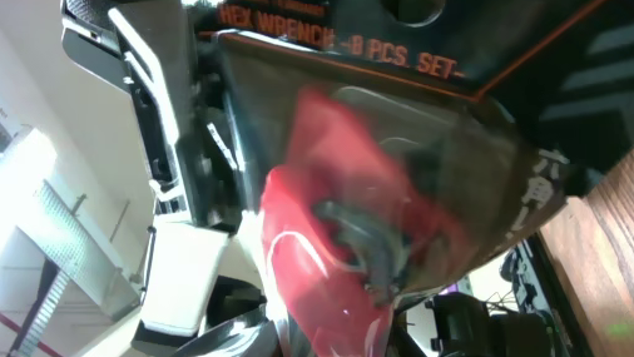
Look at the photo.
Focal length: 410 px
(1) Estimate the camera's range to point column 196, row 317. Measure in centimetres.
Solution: approx. 36.1 centimetres
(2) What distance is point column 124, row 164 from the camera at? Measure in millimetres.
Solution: approx. 2967 millimetres
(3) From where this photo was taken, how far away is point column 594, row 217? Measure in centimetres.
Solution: approx. 41.0 centimetres
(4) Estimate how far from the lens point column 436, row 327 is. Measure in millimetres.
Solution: approx. 435 millimetres
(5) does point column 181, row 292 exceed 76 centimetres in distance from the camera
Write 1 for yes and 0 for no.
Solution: 0
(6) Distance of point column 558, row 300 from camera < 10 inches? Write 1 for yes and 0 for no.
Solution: 0
